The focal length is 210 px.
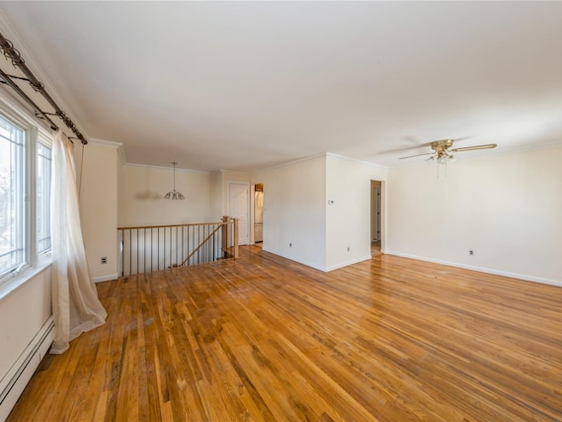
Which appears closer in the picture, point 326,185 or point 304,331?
point 304,331

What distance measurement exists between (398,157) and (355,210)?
4.74 ft

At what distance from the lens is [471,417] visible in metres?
1.35

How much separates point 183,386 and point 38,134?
2696 mm

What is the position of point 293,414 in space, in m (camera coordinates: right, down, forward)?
(0.09, 1.33, 1.38)

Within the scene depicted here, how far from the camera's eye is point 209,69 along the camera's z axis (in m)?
1.65

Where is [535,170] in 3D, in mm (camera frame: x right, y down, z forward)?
(4522, -720, 3618)

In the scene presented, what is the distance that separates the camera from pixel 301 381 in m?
1.63

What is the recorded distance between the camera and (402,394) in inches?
59.8

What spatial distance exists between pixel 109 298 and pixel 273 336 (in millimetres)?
2467

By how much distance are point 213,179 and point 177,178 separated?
1.05 m

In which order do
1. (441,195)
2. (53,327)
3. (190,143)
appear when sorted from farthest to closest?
(441,195) → (190,143) → (53,327)

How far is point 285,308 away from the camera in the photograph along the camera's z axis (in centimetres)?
278

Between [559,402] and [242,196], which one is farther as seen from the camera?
[242,196]

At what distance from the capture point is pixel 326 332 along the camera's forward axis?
2.26 metres

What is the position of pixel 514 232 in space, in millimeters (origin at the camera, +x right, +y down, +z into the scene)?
(4393, 405, 3852)

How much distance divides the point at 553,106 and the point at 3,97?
15.9 ft

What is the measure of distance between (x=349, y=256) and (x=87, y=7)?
495 centimetres

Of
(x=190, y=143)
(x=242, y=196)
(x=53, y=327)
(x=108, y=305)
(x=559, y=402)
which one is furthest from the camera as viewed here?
(x=242, y=196)

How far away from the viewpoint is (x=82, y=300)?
2.38 meters

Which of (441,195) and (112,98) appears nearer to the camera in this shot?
(112,98)

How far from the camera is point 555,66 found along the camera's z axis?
5.01ft

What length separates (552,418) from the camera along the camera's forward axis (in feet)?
4.41
